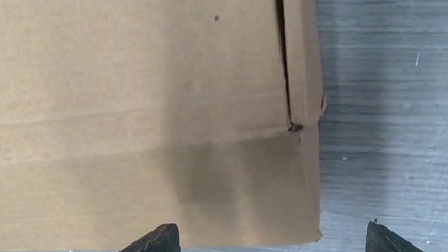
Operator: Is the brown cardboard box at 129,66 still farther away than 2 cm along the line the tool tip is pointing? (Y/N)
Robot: Y.
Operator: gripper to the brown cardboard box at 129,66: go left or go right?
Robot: Left.
